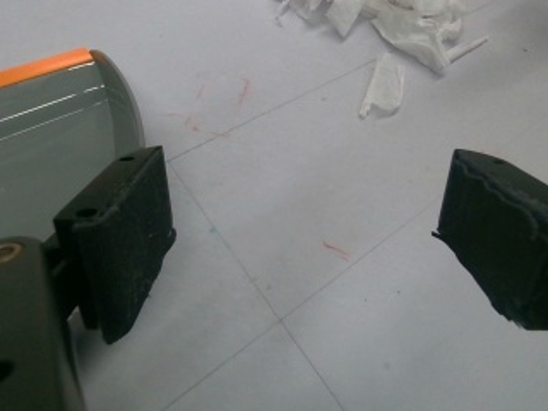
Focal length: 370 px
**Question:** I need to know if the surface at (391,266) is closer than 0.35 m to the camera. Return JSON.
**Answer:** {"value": true}

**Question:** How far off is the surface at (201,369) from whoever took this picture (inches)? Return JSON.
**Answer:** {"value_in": 5.6}

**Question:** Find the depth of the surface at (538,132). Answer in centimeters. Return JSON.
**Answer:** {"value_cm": 22.3}

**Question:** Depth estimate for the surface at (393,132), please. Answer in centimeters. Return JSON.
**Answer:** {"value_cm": 20.8}

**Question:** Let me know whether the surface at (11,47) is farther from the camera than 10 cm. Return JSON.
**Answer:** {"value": true}

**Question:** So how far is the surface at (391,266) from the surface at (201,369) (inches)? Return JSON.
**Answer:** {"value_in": 3.7}

